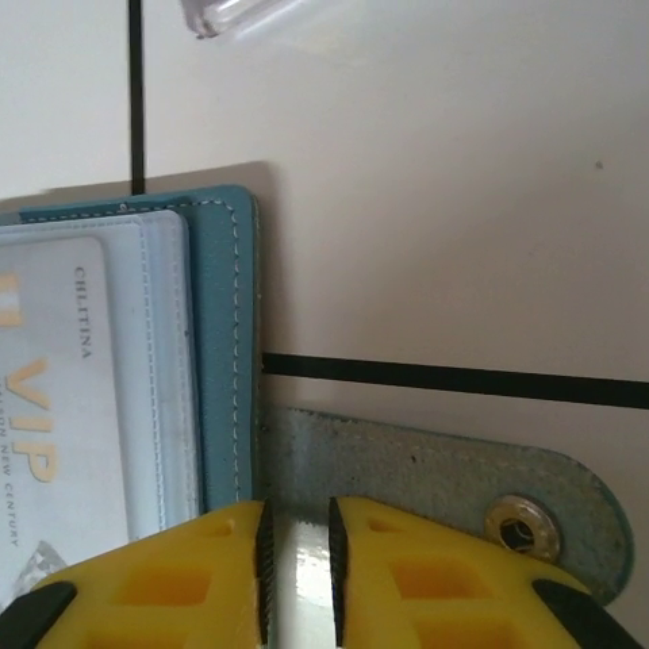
Question: To stop the metal snap seen at (522, 527) from being pushed sideways into the silvery VIP card seen at (19, 406), which side of the metal snap seen at (522, 527) should a stopper go on, left or right, as the camera sees it?
Answer: left

Question: In this photo, which way should my eyes move to go from the metal snap seen at (522, 527) to the silvery VIP card seen at (19, 406), right or left?
Answer: left

